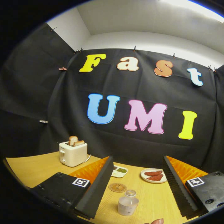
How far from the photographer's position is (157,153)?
28.18 inches

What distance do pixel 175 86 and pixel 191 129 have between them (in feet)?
1.594

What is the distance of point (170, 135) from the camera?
713 mm

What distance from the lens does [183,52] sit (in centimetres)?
85.8

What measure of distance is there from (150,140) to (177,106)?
0.420 meters

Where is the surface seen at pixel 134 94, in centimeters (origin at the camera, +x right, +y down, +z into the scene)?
(18.9, -17.5, 86.5)

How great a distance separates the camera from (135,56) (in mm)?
958

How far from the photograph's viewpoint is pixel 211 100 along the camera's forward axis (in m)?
0.642

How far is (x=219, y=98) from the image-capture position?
572mm

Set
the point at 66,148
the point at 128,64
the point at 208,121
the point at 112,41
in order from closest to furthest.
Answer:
the point at 66,148 < the point at 208,121 < the point at 128,64 < the point at 112,41

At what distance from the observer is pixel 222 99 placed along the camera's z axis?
531 millimetres

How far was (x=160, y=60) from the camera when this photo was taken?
87.7 cm

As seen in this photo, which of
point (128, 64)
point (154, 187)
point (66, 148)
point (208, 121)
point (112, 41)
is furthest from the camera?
point (112, 41)

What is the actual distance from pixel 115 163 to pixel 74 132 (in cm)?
51.3

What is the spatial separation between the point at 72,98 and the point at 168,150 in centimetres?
107.3

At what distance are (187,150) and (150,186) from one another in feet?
1.779

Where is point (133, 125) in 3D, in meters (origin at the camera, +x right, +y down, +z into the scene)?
(0.174, 0.127, 0.814)

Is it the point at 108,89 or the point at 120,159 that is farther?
the point at 108,89

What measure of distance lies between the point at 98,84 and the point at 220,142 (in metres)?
1.326

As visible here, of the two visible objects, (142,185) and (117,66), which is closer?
(142,185)

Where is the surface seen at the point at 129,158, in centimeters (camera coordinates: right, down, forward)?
(13.0, 45.3, 77.0)

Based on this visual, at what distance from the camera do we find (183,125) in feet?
2.280
